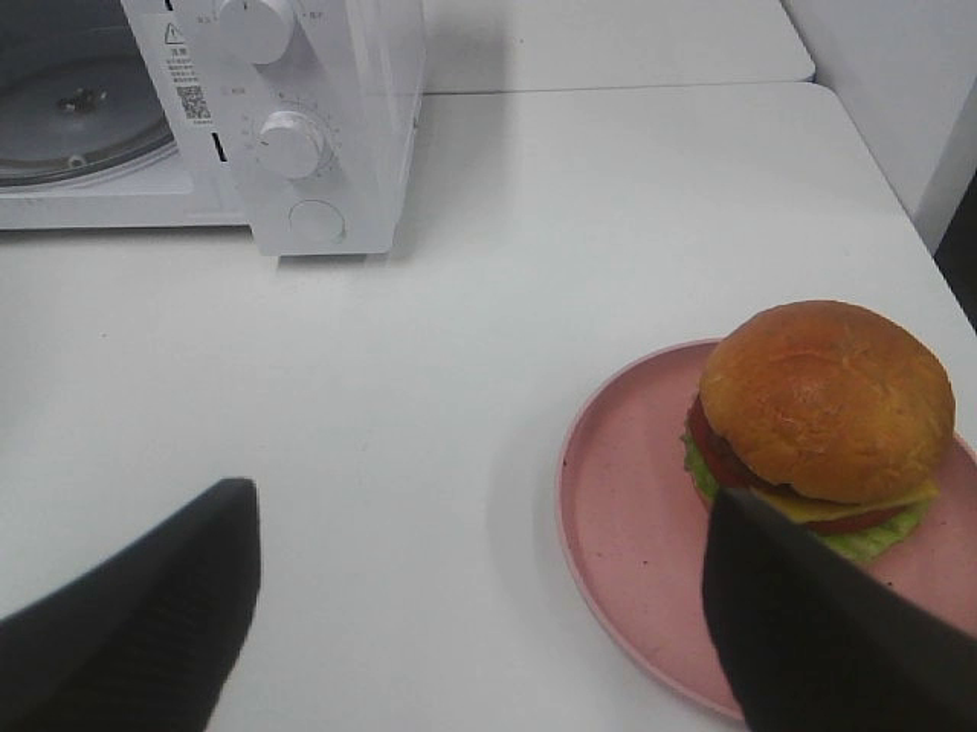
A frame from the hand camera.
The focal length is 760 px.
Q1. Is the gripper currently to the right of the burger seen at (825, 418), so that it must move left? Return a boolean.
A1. False

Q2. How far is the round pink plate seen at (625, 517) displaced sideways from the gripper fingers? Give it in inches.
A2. Right by 2.8 in

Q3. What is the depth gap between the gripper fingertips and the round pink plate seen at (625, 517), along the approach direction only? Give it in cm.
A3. 22.2 cm

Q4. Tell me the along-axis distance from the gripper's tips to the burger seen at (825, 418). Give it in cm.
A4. 18.0 cm

